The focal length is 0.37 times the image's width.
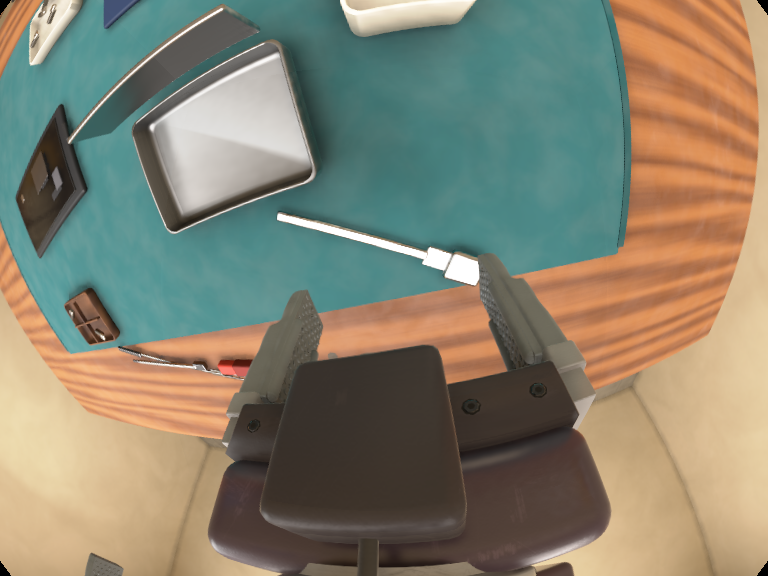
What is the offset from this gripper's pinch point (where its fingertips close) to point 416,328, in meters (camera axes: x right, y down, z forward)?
(0.027, 0.039, 0.131)

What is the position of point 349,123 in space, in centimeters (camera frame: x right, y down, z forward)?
(-2.5, -11.9, 18.1)

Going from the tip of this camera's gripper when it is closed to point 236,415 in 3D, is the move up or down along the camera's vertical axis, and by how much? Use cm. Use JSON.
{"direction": "down", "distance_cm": 4.3}

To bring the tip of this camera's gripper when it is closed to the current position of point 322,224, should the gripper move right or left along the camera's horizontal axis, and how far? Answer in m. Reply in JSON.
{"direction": "left", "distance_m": 0.055}

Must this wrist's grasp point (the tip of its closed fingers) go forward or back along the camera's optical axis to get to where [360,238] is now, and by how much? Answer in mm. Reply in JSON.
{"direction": "forward", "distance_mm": 67}

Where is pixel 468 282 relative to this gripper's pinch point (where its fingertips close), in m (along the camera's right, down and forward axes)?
(0.067, -0.008, 0.082)

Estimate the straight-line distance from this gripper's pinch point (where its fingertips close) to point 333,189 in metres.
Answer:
0.104

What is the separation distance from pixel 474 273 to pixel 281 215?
0.552 feet

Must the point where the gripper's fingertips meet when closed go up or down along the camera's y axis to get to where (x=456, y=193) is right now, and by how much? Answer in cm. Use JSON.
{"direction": "up", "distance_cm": 7.7}

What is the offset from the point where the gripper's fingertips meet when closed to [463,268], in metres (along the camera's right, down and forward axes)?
(0.061, -0.019, 0.075)

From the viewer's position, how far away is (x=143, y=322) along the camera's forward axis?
0.942ft

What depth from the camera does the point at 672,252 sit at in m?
0.231

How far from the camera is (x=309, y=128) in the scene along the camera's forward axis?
0.171m

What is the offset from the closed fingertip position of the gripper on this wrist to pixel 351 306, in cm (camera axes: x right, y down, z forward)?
(-3.7, 1.5, 10.9)

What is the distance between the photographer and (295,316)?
13.5 cm

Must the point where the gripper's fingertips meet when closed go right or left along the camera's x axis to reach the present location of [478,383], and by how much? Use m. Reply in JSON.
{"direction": "right", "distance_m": 0.018}

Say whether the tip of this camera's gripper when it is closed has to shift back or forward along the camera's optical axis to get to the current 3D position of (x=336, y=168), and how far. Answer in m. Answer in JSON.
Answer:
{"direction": "forward", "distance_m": 0.041}

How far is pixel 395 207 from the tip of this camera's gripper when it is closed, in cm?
8.8
